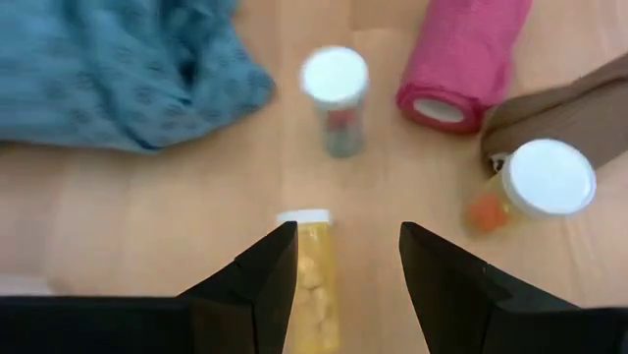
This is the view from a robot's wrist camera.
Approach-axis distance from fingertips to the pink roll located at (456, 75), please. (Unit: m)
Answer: 0.084 metres
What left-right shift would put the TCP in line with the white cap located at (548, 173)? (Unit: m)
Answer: right by 0.080 metres
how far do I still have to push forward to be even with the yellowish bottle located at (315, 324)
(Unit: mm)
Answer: 38 millimetres
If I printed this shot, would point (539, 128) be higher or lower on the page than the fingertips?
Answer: higher
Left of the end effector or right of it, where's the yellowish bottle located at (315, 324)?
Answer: left
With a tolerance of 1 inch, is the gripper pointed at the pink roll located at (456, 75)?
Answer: nope
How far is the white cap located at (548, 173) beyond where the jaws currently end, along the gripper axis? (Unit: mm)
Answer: 19 millimetres
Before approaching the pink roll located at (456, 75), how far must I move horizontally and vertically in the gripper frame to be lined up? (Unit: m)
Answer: right by 0.066 metres, up by 0.050 metres
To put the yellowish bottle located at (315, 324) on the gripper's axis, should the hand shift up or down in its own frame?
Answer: down
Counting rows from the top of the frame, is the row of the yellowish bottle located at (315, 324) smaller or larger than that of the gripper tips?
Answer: larger
